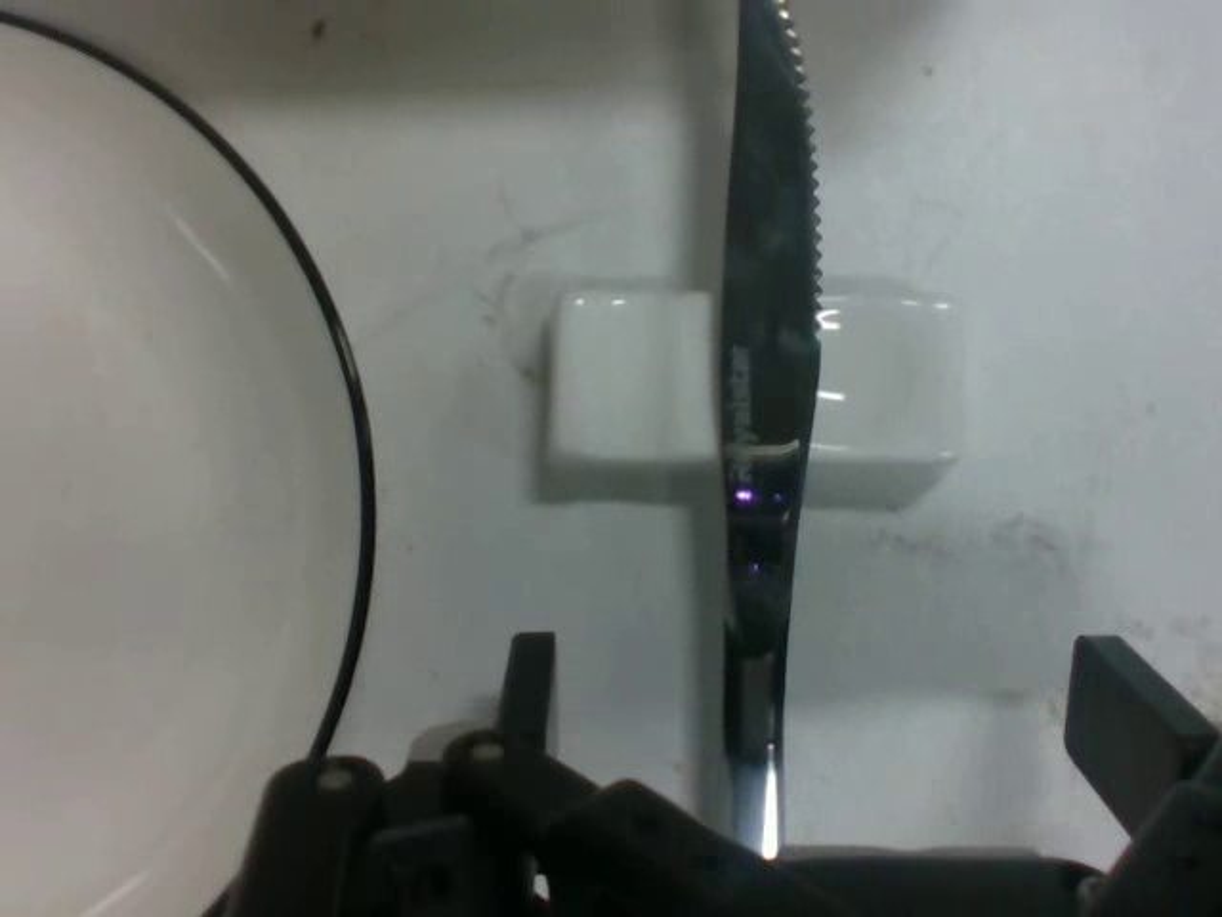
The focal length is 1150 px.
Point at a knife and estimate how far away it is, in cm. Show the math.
Pixel: (770, 295)
Opposite edges: (722, 427), (810, 427)
Span in the image = 810 - 722 = 88 px
Actual span ≈ 1.5 cm
Depth = focal length · actual span / span in the image = 1150 · 1.5 / 88 = 19.6 cm
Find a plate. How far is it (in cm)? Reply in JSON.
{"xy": [188, 453], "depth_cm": 20.4}
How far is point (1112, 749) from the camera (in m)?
0.156
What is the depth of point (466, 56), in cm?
22.0
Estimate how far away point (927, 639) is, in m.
0.206
